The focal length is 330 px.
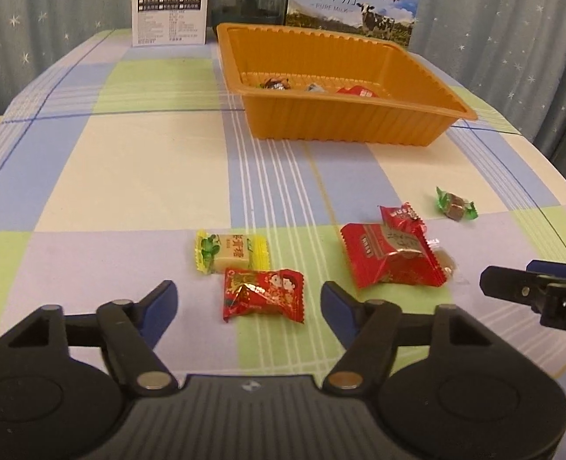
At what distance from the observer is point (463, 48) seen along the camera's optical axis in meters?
0.764

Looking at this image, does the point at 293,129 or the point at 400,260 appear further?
the point at 293,129

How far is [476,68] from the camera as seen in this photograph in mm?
904

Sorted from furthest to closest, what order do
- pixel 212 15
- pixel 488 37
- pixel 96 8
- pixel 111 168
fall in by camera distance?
pixel 488 37
pixel 96 8
pixel 212 15
pixel 111 168

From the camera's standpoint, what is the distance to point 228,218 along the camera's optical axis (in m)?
0.228

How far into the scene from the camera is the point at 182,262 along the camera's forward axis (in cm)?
19.5

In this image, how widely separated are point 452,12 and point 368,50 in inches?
22.89

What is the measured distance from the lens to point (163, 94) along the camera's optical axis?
1.122 feet

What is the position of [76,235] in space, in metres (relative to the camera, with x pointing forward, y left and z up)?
(0.192, 0.141, -0.006)

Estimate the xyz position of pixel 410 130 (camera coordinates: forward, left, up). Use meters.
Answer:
(0.317, -0.136, 0.102)

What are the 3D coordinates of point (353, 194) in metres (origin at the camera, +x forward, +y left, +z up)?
(0.269, -0.059, 0.029)

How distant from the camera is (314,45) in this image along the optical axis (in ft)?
1.293

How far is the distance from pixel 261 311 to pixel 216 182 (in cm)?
11.7

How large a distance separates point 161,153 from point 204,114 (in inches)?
3.21

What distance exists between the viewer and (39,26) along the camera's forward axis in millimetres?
526

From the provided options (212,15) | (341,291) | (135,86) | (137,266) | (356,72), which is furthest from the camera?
(212,15)

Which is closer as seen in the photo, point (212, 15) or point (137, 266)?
point (137, 266)

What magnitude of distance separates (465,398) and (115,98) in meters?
0.403

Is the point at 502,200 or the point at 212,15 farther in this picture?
the point at 212,15

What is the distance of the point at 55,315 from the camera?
76mm

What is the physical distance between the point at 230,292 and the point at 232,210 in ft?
0.248

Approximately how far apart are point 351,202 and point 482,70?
107.8 cm

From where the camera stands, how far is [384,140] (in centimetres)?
33.0
